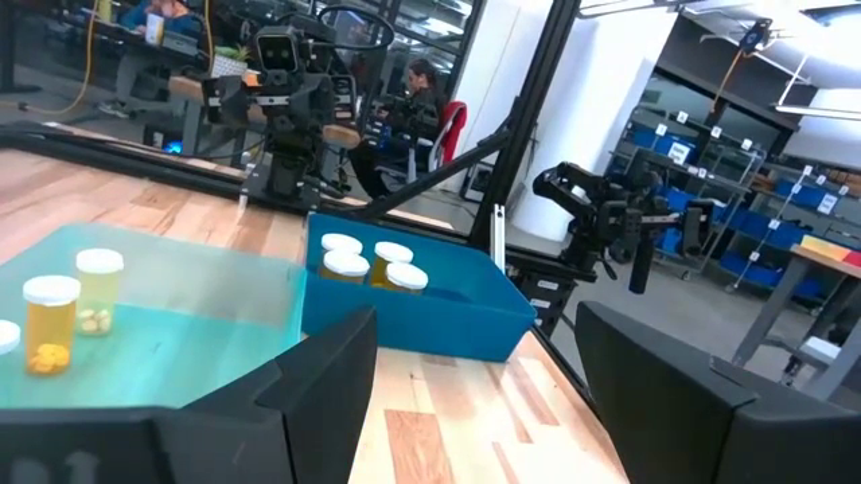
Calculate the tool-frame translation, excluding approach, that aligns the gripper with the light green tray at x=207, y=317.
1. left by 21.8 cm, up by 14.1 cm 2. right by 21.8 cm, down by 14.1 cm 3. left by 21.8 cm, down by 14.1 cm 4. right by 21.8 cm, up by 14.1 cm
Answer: 3
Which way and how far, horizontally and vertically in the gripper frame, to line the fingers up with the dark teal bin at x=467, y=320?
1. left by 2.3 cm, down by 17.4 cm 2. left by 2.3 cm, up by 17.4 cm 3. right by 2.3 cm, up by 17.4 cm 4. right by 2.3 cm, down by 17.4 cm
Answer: 4
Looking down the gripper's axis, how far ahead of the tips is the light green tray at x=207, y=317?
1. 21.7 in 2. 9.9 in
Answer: 2
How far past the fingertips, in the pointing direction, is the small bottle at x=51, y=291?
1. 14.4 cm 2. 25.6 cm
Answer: 1
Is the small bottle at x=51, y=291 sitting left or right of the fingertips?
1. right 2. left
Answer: 2
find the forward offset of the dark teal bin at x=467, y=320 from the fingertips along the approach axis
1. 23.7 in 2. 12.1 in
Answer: 2
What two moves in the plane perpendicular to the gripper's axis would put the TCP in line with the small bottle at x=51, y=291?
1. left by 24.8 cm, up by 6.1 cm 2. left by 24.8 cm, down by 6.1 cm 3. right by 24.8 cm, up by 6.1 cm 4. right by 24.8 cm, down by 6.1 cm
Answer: 2
